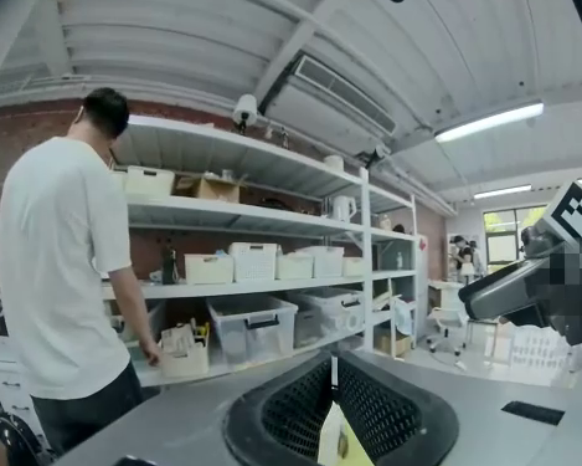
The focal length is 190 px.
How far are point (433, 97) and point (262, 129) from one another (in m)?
1.87

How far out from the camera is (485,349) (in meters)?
1.24

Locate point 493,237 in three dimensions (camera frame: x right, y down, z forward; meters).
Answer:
(5.232, -0.063, 3.214)

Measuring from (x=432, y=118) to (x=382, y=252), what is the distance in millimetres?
1885

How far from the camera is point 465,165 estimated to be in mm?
2456

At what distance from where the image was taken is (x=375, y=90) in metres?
1.63

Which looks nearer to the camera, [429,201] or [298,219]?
[298,219]

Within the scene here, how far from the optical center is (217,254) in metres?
0.98

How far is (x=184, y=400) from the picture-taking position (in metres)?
0.68

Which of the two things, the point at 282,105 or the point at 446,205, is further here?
the point at 446,205

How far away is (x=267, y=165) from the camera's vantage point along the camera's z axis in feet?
4.66

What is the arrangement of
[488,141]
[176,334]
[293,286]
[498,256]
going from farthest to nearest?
[498,256] > [488,141] > [293,286] > [176,334]

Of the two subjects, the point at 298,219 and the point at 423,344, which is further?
the point at 423,344

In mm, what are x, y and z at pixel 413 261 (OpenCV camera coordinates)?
(1496, 326, 1968)

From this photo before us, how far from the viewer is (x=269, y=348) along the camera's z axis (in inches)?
35.58

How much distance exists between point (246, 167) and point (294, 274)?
0.89 m

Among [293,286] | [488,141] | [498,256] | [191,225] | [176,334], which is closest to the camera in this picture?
[176,334]

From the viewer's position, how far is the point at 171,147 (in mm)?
1130

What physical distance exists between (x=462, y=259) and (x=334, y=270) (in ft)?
8.29

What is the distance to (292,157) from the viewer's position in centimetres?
127.3

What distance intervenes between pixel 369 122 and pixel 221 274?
6.674ft

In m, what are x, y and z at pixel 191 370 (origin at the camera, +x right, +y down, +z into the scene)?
(-0.499, 0.618, 0.724)

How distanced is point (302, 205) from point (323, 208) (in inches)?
9.78
